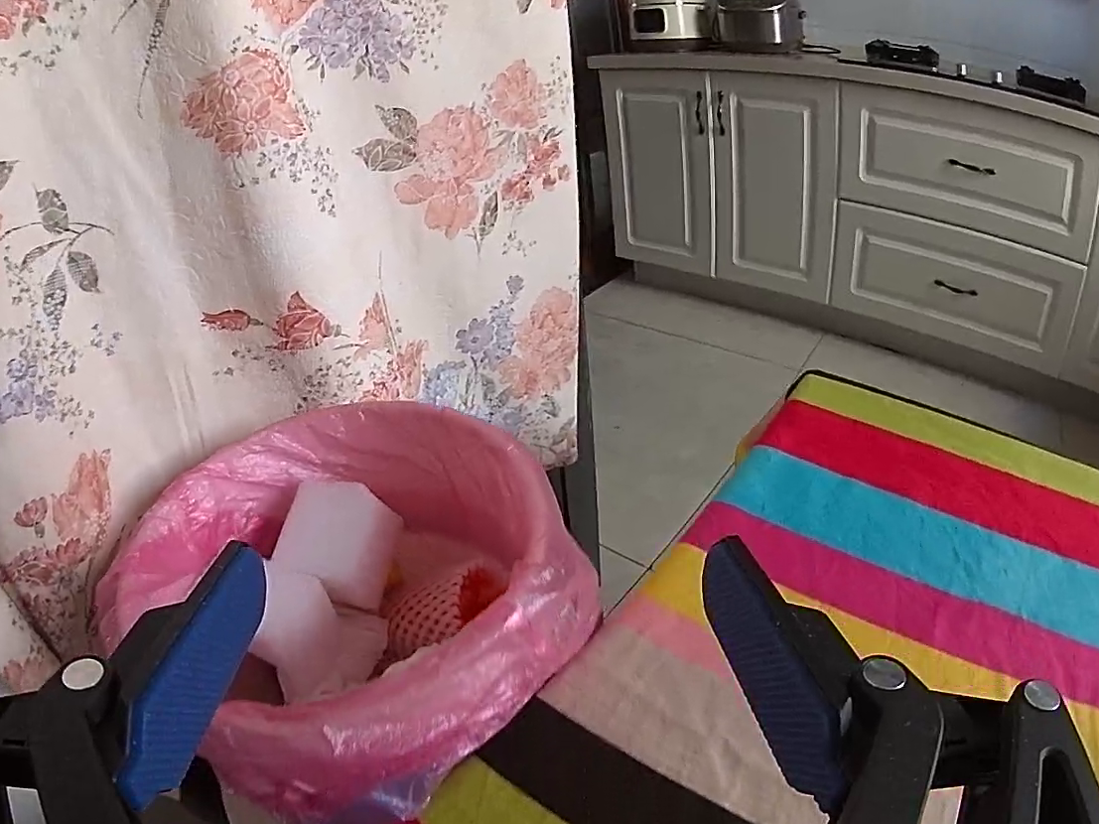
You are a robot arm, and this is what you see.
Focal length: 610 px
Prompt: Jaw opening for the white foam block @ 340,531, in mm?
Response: Around 72mm, I'd say.

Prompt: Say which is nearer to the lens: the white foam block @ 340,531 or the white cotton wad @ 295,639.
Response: The white cotton wad is the nearer one.

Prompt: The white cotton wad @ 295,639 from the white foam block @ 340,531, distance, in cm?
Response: approx 7.5cm

